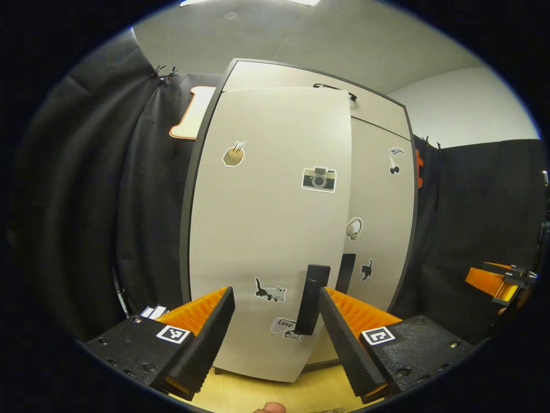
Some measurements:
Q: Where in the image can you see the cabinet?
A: (372, 109)
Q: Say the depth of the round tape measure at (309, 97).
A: This image doesn't seem to have a round tape measure in it.
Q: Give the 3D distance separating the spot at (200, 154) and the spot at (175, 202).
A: ~368 mm.
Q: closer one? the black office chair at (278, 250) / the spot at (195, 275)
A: I can't tell, because I don't see any black office chair.
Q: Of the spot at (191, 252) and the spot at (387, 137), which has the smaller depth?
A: The spot at (191, 252).
